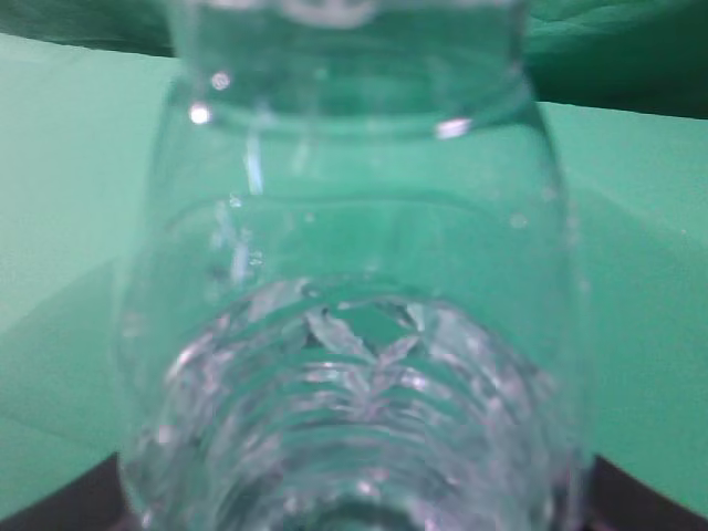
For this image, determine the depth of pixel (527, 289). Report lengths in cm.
25.2 centimeters
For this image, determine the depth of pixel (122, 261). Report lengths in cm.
27.4 centimeters
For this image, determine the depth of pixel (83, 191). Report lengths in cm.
32.6 centimeters
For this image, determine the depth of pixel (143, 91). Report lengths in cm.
45.0 centimeters
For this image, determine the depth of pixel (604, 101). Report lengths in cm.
42.2 centimeters
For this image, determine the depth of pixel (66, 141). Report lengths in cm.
37.9 centimeters
